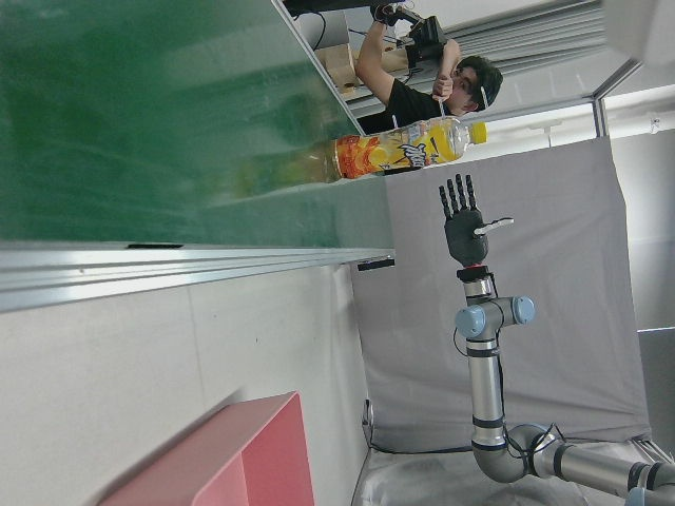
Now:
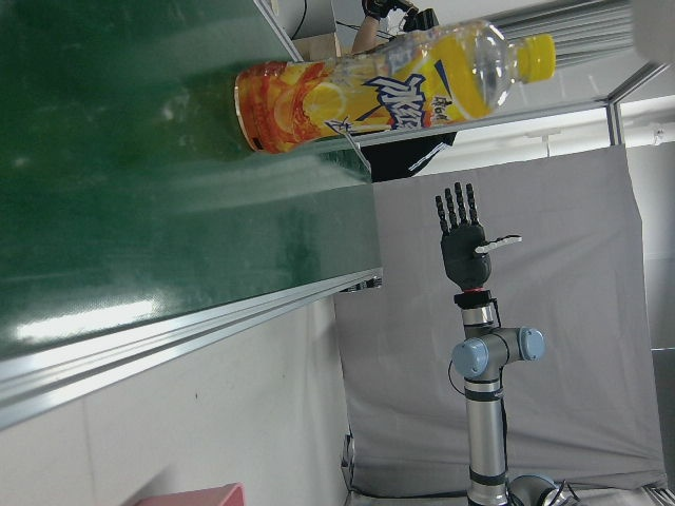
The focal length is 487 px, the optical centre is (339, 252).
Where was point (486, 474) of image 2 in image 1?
[486, 419]
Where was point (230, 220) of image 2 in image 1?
[305, 198]
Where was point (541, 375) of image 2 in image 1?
[538, 343]
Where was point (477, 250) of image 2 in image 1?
[475, 231]
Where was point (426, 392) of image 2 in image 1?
[436, 360]
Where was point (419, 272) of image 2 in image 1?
[427, 254]
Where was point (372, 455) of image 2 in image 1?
[389, 417]
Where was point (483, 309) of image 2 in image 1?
[482, 282]
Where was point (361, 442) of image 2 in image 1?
[378, 406]
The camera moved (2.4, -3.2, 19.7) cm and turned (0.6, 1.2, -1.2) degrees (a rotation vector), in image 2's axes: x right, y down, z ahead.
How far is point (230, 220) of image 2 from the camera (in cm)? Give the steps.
Match in image 1: (305, 198)
Lens distortion: small
Without the rotation = (305, 198) rotated by (-0.6, -1.2, 1.2) degrees = (296, 202)
Disparity in x = 296 - 230 = 66 px
Pixels from centre = 296 - 339 = -43 px
Depth = (focal length × move right - pixels from centre × move ahead) / disparity = (487 × 2.4 - (-43) × 19.7) / 66 = (1168.8 - (-847.1)) / 66 = 2015.9 / 66 = 30.5 cm
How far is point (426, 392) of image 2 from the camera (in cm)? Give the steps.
Match in image 1: (436, 360)
Lens distortion: small
Without the rotation = (436, 360) rotated by (-0.6, -1.2, 1.2) degrees = (423, 367)
Disparity in y = 367 - 392 = -25 px
Pixels from centre = 367 - 252 = 115 px
Depth = (focal length × move down - pixels from centre × move ahead) / disparity = (487 × (-3.2) - 115 × 19.7) / (-25) = (-1558.4 - 2265.5) / (-25) = -3823.9 / (-25) = 153.0 cm
